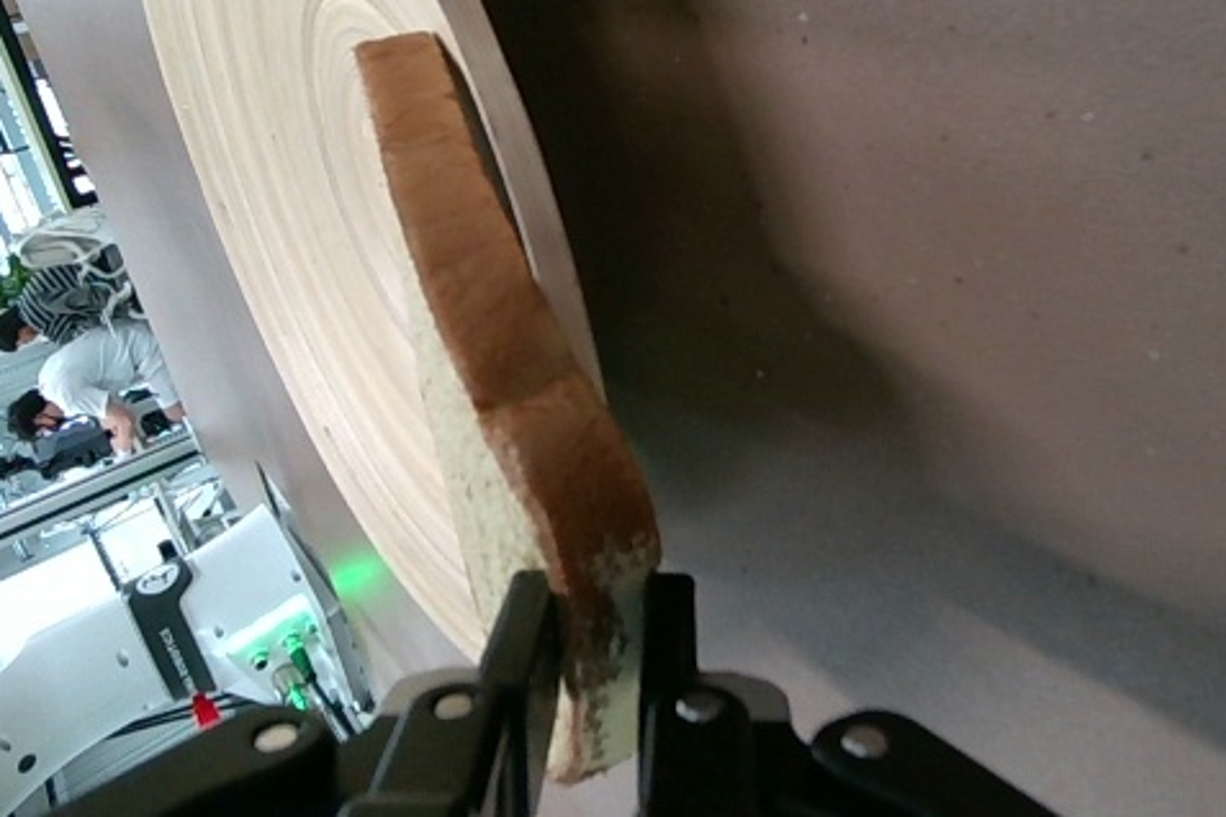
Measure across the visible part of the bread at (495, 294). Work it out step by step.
True span ≈ 12.8 cm
Endpoints: (429, 36), (617, 762)
Span in the image = sqrt((617 - 429)^2 + (762 - 36)^2) = 750 px
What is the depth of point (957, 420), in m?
0.160
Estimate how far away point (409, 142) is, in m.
0.171
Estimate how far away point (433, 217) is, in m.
0.163
